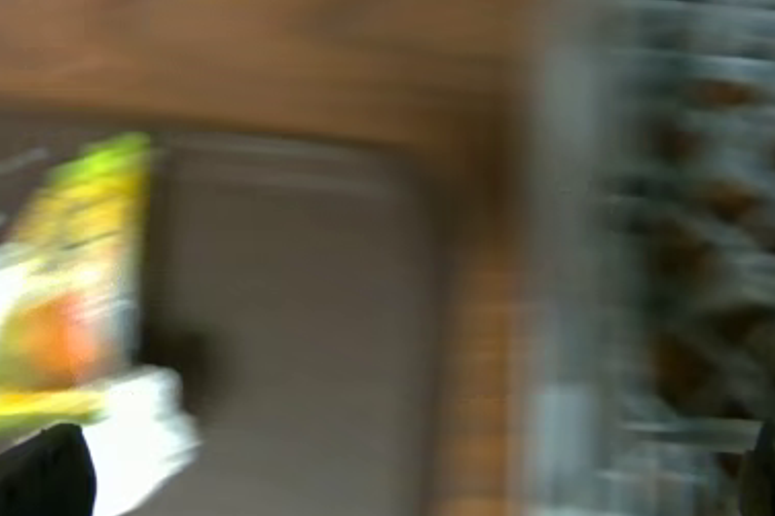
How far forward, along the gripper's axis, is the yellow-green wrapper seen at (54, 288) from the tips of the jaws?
165mm
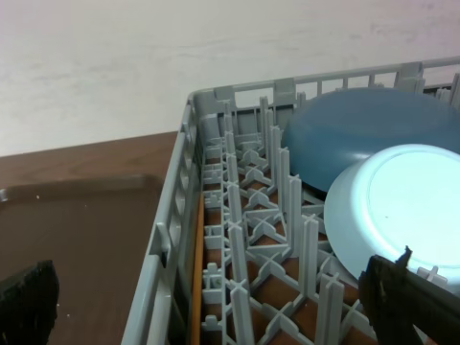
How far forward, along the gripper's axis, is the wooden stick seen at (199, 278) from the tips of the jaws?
141mm
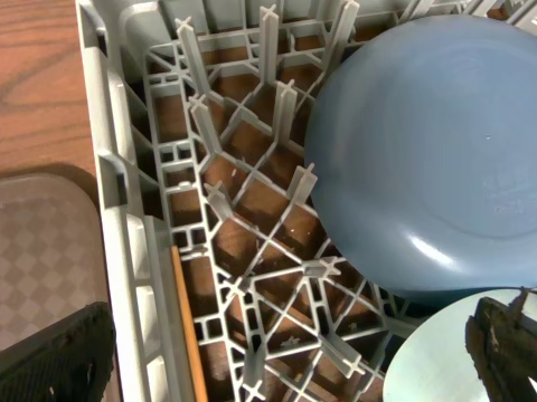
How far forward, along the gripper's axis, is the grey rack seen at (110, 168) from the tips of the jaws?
114mm
